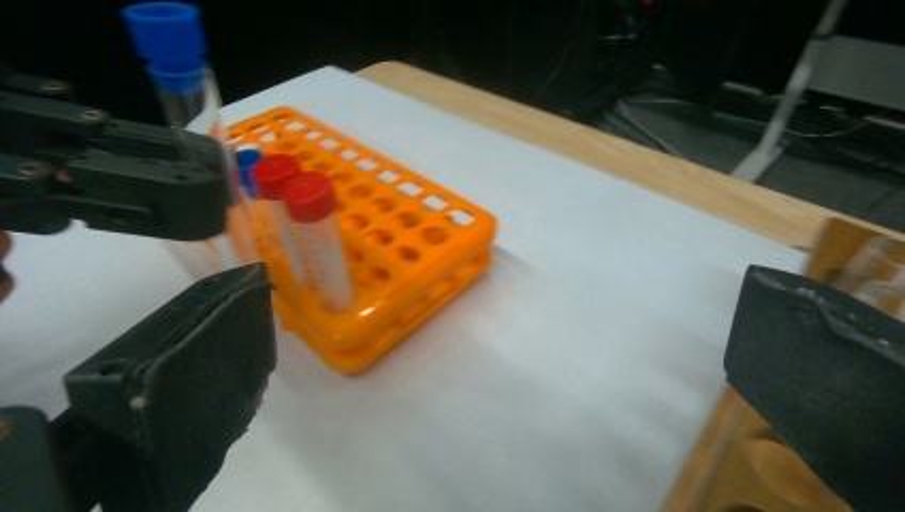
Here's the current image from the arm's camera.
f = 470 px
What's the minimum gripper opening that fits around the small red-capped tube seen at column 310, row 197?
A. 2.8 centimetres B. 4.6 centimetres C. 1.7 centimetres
C
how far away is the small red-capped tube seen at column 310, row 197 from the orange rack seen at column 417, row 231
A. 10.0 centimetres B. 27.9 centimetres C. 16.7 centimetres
A
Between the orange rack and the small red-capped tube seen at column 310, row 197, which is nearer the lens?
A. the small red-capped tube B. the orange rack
A
